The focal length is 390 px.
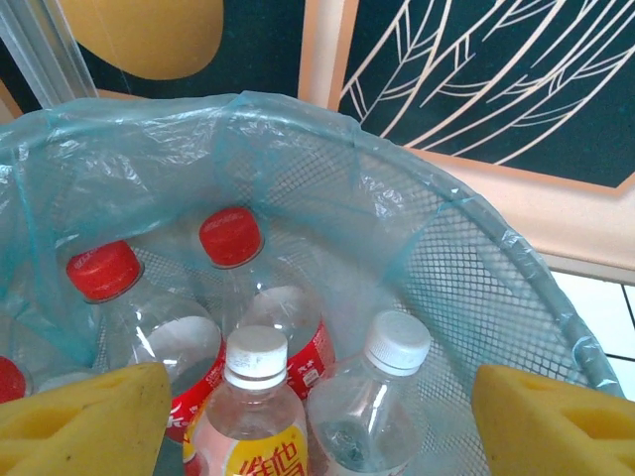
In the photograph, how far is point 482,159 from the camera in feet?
1.36

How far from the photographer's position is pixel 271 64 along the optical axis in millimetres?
361

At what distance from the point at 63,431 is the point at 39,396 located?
17 millimetres

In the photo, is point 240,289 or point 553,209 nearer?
point 240,289

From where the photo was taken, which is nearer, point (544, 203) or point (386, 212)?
point (386, 212)

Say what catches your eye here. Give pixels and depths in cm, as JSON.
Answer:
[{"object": "bin", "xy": [466, 268], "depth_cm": 15.7}]

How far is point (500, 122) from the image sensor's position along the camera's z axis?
0.37 meters

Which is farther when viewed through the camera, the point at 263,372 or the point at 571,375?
the point at 263,372

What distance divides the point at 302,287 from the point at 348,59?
0.22 meters

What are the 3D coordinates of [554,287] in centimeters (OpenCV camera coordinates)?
(8.3, 1.6, 13.5)

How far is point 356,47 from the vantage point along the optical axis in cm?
33.5

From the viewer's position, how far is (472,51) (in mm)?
322

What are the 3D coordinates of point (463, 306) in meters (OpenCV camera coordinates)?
(0.063, 0.029, 0.167)

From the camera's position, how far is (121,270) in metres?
0.19

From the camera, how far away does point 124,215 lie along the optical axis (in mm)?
176

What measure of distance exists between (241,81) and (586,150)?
34.6 centimetres

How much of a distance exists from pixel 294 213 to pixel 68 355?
14.2cm

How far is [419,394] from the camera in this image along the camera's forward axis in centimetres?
21.9
